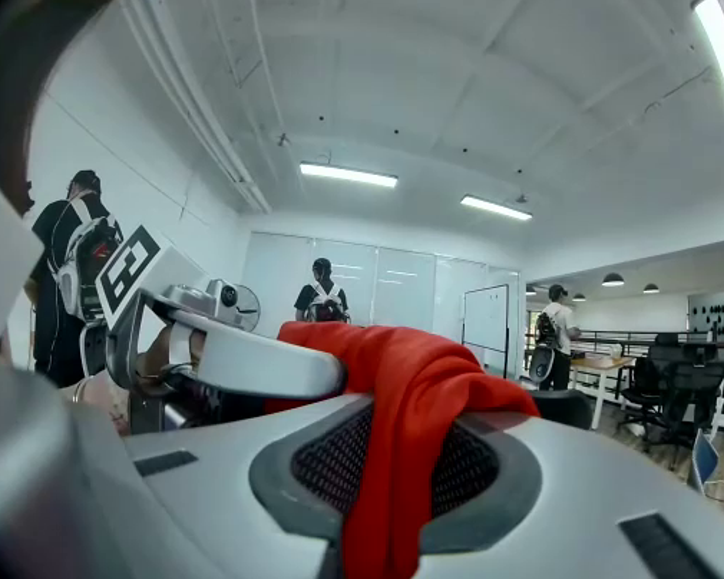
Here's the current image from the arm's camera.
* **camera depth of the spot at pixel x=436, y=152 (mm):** 2954
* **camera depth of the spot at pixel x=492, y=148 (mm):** 2580
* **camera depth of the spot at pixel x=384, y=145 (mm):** 3036
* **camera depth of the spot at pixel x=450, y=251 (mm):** 3989
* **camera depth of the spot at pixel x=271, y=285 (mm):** 3656
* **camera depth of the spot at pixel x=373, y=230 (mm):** 3899
